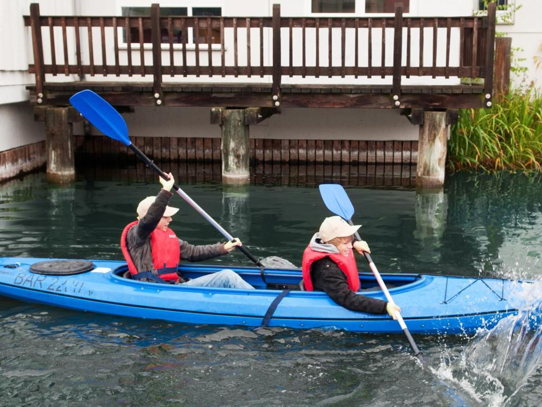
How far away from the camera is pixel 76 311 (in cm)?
705

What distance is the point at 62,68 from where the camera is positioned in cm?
1151

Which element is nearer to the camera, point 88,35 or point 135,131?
point 88,35

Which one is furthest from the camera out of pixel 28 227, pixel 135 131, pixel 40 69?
pixel 135 131

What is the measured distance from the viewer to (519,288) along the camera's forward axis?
6.39 m

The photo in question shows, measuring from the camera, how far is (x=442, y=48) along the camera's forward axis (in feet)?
38.5

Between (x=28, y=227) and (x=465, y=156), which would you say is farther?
(x=465, y=156)

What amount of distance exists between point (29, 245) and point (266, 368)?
4.02m

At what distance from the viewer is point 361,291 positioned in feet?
21.7

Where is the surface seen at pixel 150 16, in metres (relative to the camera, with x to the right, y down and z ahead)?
(-1.75, -2.71, 11.89)

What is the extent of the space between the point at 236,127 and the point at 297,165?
2117mm

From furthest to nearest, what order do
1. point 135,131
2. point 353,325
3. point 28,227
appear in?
point 135,131 → point 28,227 → point 353,325

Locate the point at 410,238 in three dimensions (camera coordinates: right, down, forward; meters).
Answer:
(1.60, 0.40, 9.28)

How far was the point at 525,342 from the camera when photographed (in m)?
6.14

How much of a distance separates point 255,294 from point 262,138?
709cm

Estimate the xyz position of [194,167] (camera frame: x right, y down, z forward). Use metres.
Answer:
(-1.25, -0.58, 13.46)

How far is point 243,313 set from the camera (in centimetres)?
655

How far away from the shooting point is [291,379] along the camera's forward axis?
5682 millimetres

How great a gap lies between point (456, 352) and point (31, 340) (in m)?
3.27

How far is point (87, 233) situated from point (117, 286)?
2666 mm

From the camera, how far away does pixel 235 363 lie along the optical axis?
5.94 metres

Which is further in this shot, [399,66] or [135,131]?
[135,131]

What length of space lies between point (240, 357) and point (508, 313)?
2088 mm
